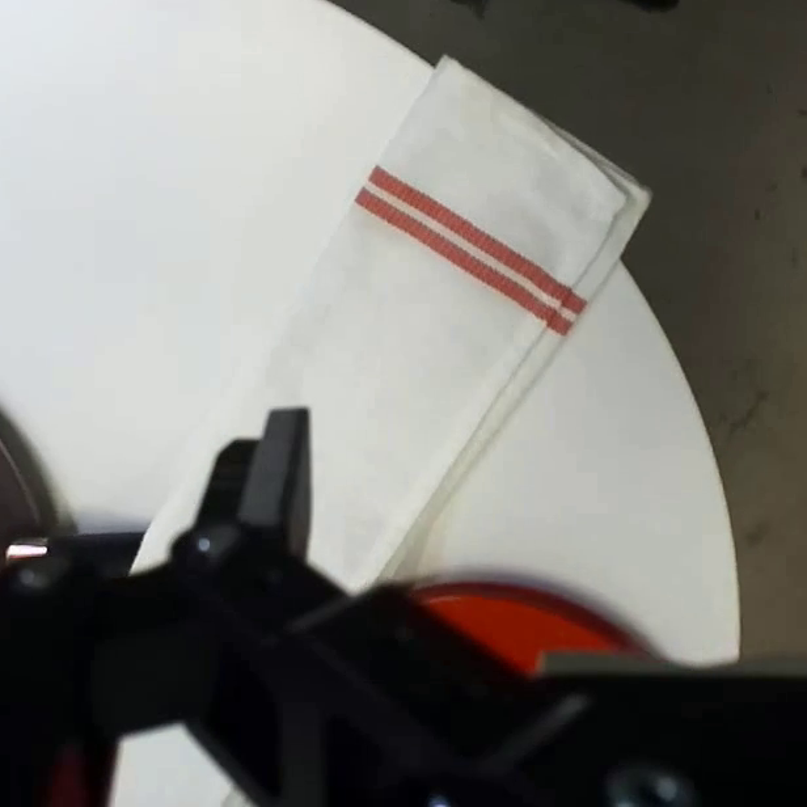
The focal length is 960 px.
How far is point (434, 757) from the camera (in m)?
0.080
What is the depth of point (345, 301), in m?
0.556
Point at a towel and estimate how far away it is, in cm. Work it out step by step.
Position in the image: (472, 252)
Opposite edges: (293, 310), (486, 441)
Size in pixels = sqrt((486 - 293)^2 + (441 - 310)^2) = 233 px
Physical size ≈ 13.7 cm
Depth = focal length * physical size / size in pixels = 960 * 13.7 / 233 = 56.4 cm
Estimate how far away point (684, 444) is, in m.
0.561
